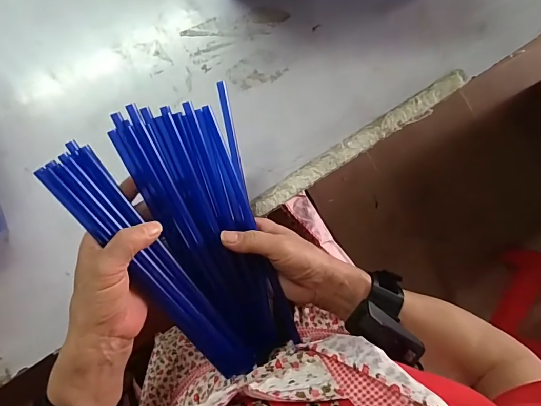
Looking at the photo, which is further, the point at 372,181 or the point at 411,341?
the point at 372,181

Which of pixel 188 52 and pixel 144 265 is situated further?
pixel 188 52

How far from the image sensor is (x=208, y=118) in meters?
0.34

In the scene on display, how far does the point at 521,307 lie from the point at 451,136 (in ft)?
1.91

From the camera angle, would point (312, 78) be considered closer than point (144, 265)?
No

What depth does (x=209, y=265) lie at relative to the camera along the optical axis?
343 millimetres

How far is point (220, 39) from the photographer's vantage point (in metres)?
0.44

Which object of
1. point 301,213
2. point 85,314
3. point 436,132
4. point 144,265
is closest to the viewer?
point 85,314

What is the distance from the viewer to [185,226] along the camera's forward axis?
33.3 cm

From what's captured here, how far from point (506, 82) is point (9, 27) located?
133.6 centimetres

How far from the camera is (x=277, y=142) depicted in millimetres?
439

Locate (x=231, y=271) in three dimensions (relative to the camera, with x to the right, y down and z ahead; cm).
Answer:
(-3.7, 6.4, 35.3)

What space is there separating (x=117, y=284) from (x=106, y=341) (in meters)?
0.05

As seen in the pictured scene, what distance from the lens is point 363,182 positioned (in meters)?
1.17

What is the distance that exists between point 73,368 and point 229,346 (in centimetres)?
13.3

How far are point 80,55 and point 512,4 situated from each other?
1.733 feet

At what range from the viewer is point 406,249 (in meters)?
1.15

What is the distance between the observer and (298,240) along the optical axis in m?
0.36

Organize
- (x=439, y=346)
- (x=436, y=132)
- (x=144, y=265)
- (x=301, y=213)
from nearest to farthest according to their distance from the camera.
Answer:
(x=144, y=265) < (x=439, y=346) < (x=301, y=213) < (x=436, y=132)

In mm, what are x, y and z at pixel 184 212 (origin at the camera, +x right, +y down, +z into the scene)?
(-75, 9, 331)

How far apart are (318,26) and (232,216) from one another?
0.26 m

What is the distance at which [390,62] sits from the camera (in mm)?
455

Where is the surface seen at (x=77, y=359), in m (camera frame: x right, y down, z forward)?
(-0.146, 0.118, 0.284)
